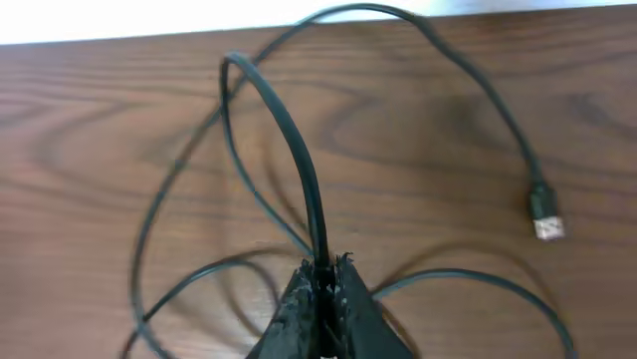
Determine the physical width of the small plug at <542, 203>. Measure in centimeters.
1.6 centimetres.

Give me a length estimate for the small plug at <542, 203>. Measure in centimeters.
3.5 centimetres.

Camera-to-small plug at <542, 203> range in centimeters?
19.5 centimetres.

